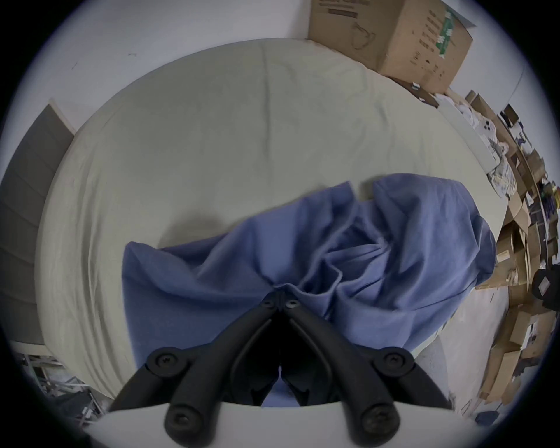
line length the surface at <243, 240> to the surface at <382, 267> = 5 in.
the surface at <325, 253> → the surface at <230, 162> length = 5 in.
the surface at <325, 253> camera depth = 5 in.
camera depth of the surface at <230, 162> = 7 in.
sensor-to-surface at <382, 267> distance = 5 in.
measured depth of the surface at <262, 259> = 5 in.
